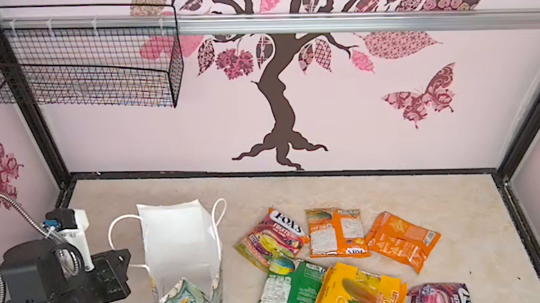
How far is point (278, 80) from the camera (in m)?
1.081
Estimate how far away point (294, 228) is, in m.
1.073
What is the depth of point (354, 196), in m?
1.190
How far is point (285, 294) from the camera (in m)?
0.963
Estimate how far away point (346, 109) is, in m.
1.150
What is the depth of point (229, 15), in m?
0.945
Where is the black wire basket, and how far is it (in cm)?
(121, 63), 81.0 cm
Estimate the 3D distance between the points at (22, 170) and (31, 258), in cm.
63.4
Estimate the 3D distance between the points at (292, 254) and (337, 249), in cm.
10.1
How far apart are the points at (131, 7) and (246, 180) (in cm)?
48.7
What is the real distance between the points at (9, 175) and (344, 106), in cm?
78.6
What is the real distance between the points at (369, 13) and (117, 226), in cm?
65.9
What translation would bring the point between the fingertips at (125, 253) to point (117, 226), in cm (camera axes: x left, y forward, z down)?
0.1, -3.7, -4.3
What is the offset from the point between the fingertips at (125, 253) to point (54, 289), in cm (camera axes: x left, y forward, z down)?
2.5, -19.4, 2.8
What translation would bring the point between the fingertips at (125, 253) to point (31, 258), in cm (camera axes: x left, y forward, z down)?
4.2, -21.5, -1.1
